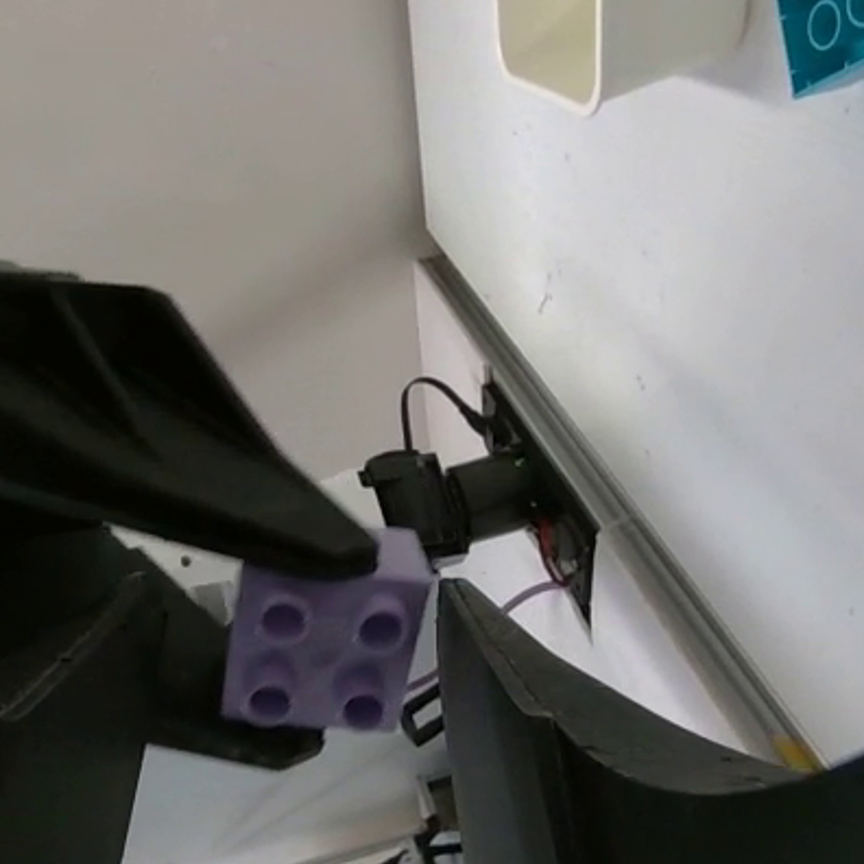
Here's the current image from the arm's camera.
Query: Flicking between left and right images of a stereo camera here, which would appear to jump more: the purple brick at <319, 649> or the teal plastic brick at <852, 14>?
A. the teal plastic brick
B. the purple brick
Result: B. the purple brick
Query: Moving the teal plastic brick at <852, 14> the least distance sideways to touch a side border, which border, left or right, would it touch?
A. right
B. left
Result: A. right
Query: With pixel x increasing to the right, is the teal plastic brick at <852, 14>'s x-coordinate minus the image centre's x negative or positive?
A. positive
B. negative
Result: A. positive
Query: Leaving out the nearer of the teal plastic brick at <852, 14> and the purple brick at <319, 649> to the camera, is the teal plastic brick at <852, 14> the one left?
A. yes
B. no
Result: A. yes
